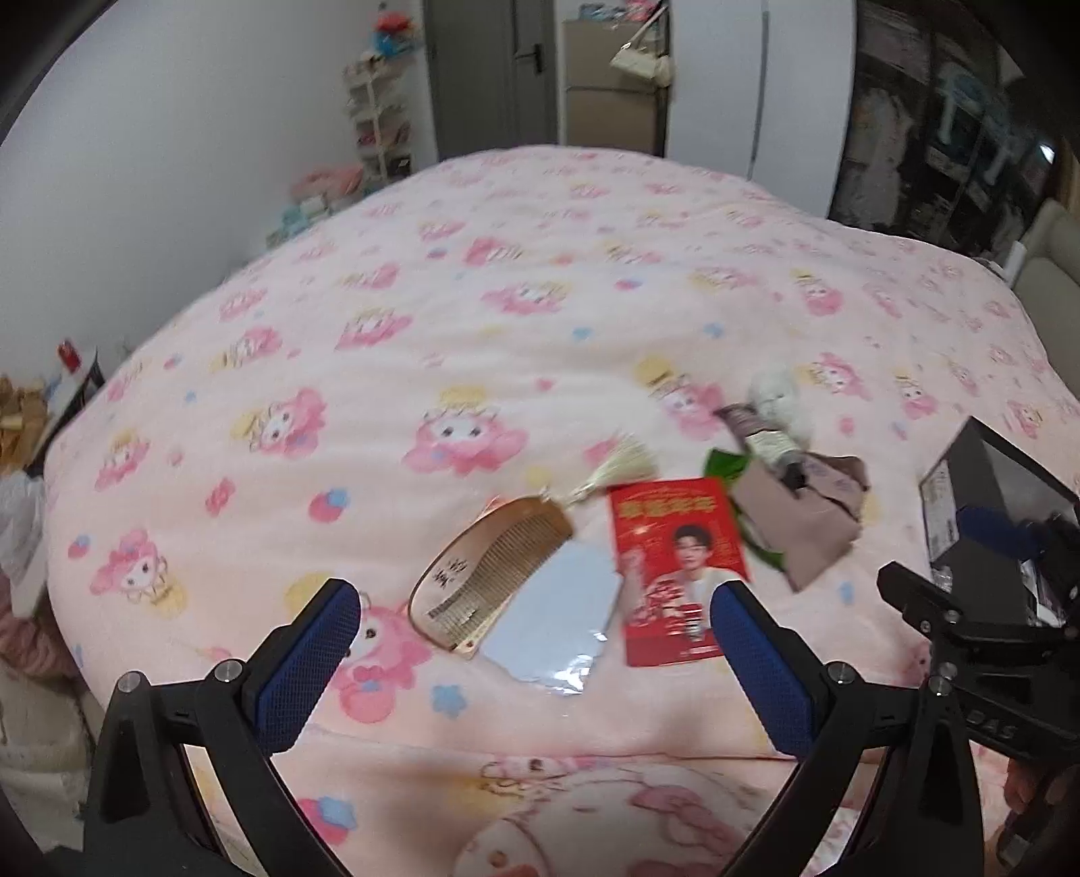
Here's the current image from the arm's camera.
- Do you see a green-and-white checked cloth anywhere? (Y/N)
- N
- Point to a wooden comb, then give the depth in inches.
- (483, 574), 10 inches
